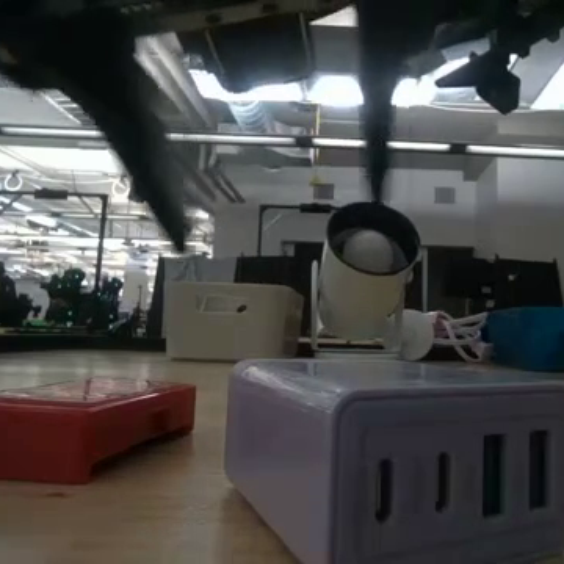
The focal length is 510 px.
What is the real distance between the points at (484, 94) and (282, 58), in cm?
46.0
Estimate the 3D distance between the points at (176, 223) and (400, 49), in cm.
9.0
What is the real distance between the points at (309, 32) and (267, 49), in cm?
2.1
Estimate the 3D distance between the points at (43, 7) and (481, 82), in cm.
50.0
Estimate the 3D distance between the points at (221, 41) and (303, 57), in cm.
3.8
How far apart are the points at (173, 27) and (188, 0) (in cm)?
5.8
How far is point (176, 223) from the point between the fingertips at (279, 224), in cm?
3.3
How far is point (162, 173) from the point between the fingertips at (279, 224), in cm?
4.1
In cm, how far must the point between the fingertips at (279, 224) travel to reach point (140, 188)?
4.5
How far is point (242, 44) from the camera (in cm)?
23.0
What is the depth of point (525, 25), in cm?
53.2
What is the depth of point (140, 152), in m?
0.159
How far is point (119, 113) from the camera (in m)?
0.155
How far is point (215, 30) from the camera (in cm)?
22.1
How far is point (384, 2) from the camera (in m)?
0.152
